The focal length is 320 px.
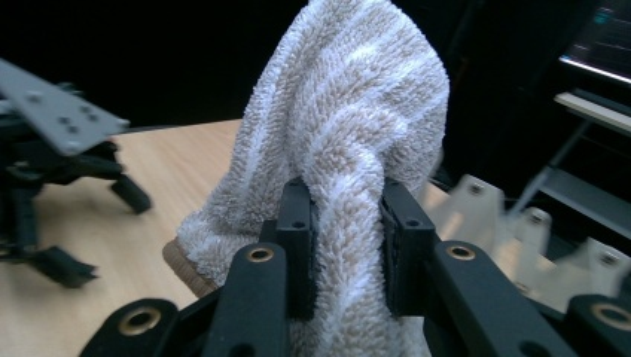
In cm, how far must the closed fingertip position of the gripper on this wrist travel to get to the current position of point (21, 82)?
22.8

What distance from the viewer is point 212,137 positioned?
0.484 m

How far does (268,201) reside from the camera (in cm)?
10.1

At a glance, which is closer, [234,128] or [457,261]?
[457,261]

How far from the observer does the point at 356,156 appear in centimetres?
8.6

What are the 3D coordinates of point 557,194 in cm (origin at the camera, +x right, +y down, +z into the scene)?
(129.1, 8.5, 171.0)

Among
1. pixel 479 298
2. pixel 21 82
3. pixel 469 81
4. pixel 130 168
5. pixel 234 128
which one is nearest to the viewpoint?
pixel 479 298

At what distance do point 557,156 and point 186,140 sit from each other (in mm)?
1912

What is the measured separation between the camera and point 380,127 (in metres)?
0.088

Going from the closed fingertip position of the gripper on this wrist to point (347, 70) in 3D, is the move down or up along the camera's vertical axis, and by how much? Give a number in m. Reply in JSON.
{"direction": "up", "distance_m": 0.037}

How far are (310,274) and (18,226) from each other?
247 millimetres

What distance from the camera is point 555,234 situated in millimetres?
1967

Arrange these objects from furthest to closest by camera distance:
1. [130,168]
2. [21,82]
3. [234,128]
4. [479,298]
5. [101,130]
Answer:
1. [234,128]
2. [130,168]
3. [101,130]
4. [21,82]
5. [479,298]

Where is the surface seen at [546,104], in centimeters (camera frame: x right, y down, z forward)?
(116.2, -36.8, 160.7)

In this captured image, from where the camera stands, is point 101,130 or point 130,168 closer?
point 101,130

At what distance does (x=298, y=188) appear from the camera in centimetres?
9.2

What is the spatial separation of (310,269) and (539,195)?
2.288 m

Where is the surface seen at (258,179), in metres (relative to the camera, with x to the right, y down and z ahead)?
(-0.017, 0.000, 0.097)

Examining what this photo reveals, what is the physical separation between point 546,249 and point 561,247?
5.46 inches

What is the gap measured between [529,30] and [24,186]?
1994 mm

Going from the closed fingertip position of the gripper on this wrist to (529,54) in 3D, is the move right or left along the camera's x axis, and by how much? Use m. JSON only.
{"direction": "right", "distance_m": 1.043}

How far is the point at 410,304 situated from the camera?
0.075 meters

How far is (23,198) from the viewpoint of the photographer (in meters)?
0.225

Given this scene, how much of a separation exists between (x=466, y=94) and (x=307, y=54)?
6.832 ft

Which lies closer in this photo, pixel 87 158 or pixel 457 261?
pixel 457 261

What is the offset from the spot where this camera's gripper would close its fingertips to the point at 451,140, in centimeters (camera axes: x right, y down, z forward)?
(83.5, -23.9, 188.0)

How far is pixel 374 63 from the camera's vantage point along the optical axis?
9.0 centimetres
